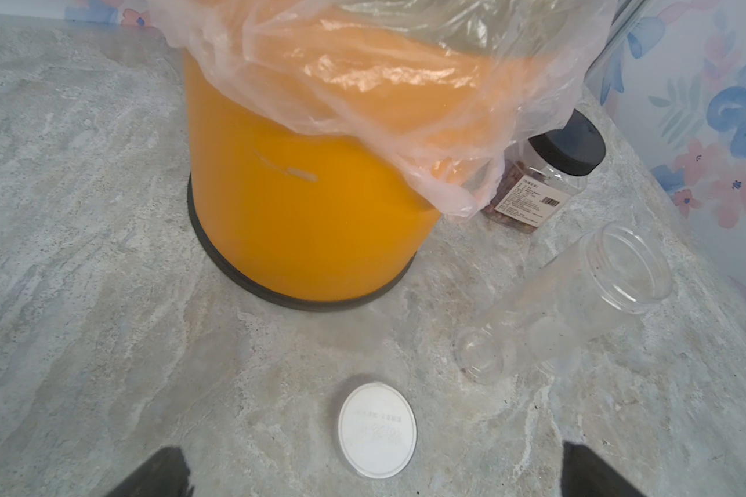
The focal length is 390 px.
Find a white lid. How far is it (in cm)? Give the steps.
Pixel: (376, 429)
Edge pixels: (337, 430), (416, 430)
Size in pixels = 416 - 337 = 79 px
Actual size ≈ 6.1 cm
Depth = focal length * actual size / size in pixels = 390 * 6.1 / 79 = 30.1 cm
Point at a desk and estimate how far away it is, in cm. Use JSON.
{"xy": [7, 247], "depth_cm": 28.7}
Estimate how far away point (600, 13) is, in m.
0.18
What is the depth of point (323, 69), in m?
0.14
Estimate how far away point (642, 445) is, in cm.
37.7
